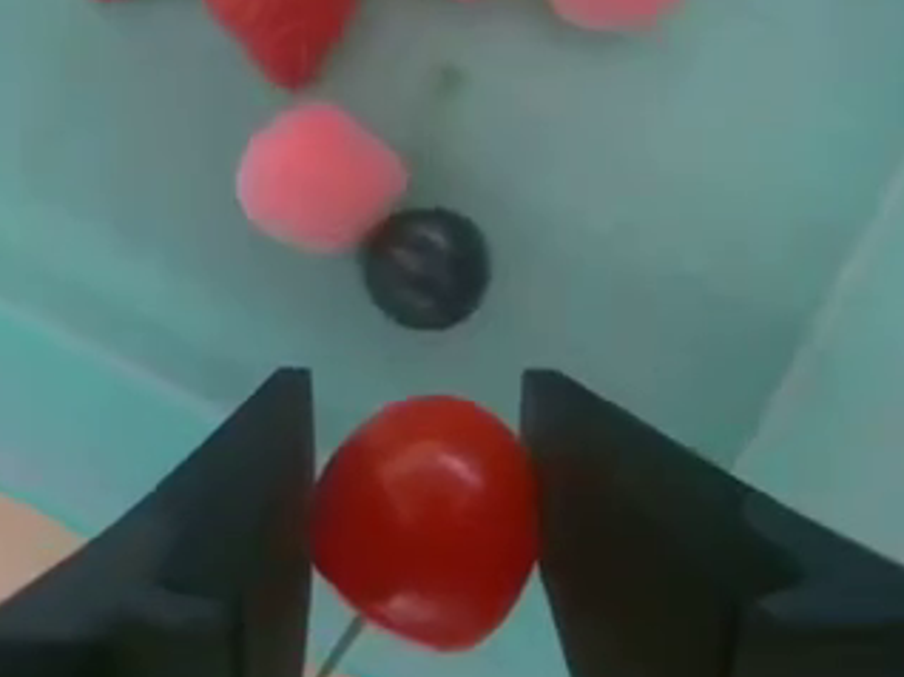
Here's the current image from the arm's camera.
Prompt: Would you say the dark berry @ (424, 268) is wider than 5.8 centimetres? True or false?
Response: false

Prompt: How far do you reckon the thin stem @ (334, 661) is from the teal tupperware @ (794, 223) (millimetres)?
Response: 140 millimetres

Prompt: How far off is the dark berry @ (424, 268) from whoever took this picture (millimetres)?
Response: 185 millimetres

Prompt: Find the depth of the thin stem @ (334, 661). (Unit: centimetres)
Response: 21.1 centimetres

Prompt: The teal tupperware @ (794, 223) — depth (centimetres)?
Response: 19.4 centimetres

